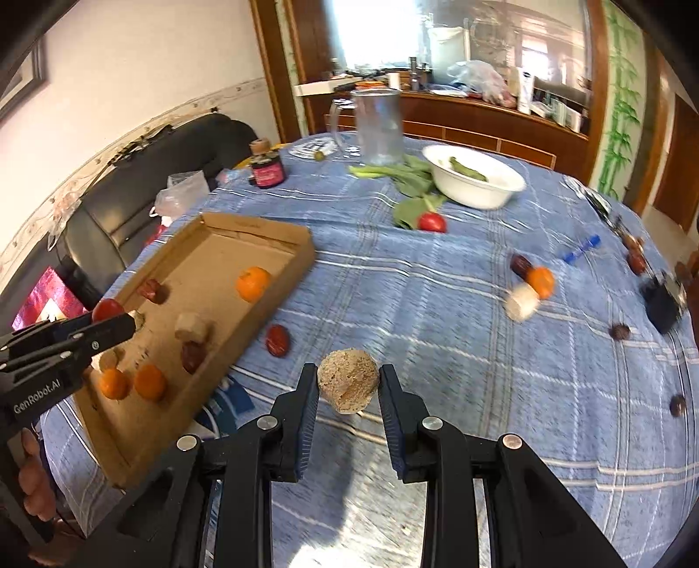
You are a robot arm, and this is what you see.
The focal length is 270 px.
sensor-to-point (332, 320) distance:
237 mm
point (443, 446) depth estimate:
65 mm
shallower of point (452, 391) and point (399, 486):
Point (399, 486)
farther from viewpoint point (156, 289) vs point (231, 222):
Point (231, 222)
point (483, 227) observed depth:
297 mm
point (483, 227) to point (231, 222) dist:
325 mm
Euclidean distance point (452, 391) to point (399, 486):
79 mm
